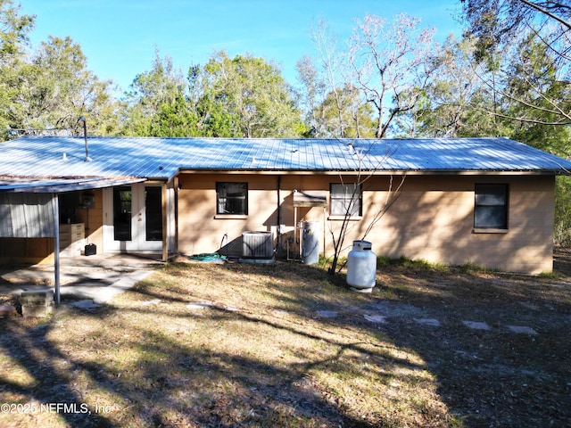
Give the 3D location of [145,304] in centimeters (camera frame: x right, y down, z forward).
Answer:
(-233, 151, 596)

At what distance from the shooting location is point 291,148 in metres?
12.4

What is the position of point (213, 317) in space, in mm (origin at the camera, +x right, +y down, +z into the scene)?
(-1110, 1607, 5531)

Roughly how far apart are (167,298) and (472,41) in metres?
9.77

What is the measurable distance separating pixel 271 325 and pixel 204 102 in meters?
24.3

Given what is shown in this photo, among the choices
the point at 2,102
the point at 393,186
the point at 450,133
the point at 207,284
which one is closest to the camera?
the point at 207,284

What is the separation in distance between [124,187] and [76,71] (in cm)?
2510

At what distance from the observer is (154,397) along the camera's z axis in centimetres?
330

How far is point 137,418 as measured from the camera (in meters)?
2.98

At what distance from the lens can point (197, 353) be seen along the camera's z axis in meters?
4.25

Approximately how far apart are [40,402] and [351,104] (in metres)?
27.2

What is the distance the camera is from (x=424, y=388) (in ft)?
12.5

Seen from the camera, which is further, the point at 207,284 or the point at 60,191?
the point at 207,284

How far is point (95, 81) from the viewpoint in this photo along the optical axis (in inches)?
1179

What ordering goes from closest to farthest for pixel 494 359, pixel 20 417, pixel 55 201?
pixel 20 417 < pixel 494 359 < pixel 55 201

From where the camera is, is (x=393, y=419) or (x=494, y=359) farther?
(x=494, y=359)

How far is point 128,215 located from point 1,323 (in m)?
5.61

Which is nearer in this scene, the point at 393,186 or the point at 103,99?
the point at 393,186

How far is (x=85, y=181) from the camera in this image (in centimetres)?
735

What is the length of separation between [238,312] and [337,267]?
4426mm

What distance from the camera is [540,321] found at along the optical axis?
6.26m

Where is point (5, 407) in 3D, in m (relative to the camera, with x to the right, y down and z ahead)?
(-2.38, 1.64, 3.04)

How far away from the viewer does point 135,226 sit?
33.7ft
